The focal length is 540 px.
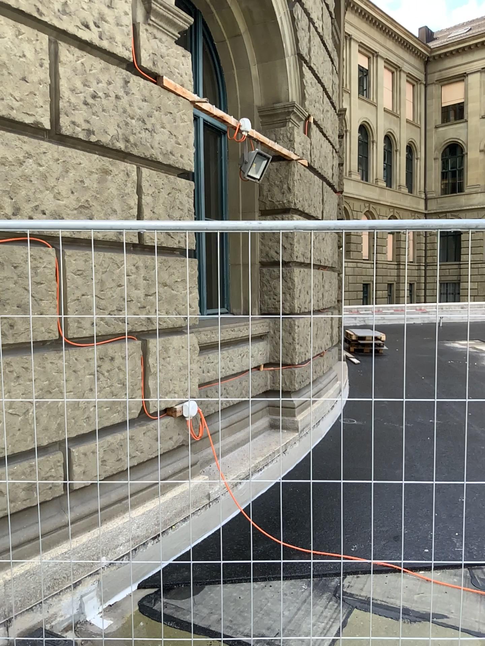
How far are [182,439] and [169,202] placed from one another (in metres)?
1.53

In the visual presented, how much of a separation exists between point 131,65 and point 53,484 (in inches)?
90.9

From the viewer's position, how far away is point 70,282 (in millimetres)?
2658

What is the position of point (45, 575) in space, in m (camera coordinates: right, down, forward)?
(-0.71, 0.91, 1.93)

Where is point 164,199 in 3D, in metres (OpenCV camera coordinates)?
(-0.49, -0.76, 3.35)

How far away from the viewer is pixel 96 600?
281 centimetres

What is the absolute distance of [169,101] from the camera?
3.35 m

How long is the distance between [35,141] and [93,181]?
14.0 inches

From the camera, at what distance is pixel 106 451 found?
9.80ft

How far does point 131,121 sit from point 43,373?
4.92 ft

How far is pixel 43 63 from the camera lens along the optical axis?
2566 millimetres

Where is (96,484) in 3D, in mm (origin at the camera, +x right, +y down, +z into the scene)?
(-798, 885, 2920)

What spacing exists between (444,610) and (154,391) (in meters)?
1.94

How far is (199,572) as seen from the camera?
10.3 feet

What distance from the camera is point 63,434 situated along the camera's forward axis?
2.65m

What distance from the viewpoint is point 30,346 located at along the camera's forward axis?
7.48 ft

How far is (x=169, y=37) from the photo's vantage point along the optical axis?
3439 millimetres
